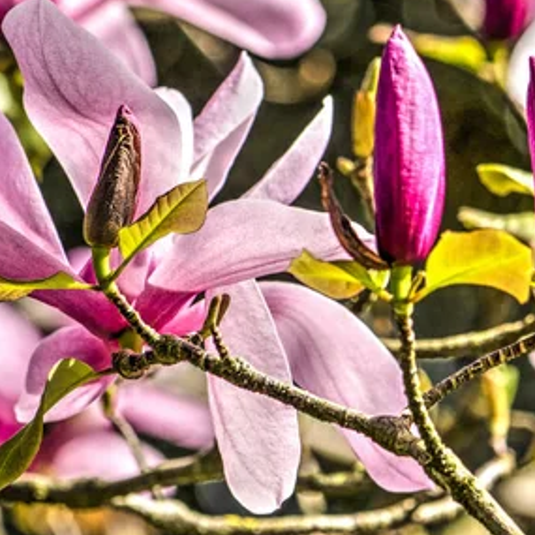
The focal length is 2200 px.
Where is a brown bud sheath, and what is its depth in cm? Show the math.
Position in the image: (115, 184)
Edge pixels: (100, 246), (128, 109)
Apparent size = √((128 - 100)² + (246 - 109)²) = 140 px
True size ≈ 3.0 cm
Distance = focal length · true size / apparent size = 2200 · 3.0 / 140 = 47.1 cm
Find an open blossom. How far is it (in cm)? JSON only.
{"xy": [164, 269], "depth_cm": 51.8}
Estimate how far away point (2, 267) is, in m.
0.500
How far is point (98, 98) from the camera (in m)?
0.490
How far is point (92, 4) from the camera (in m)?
0.666
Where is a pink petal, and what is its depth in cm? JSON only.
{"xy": [214, 0], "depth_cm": 66.6}
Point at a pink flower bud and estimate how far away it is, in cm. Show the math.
Position in the image: (408, 156)
Edge pixels: (398, 27), (410, 263)
Apparent size = √((410 - 398)² + (263 - 27)²) = 236 px
True size ≈ 5.2 cm
Distance = focal length · true size / apparent size = 2200 · 5.2 / 236 = 48.5 cm
